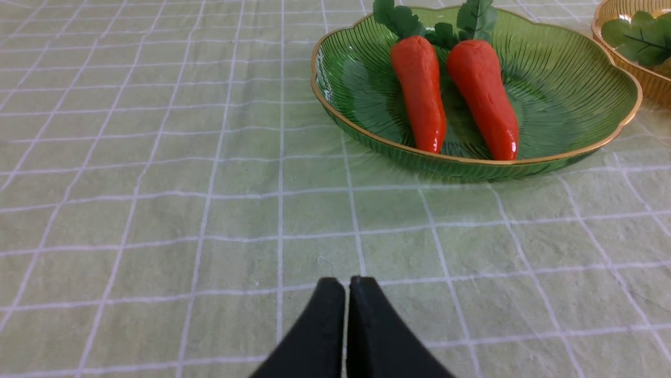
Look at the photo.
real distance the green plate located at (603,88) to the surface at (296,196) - 25.9 cm
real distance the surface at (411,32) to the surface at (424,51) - 4.7 cm
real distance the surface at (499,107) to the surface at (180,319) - 26.0 cm
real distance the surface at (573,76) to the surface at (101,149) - 38.6 cm
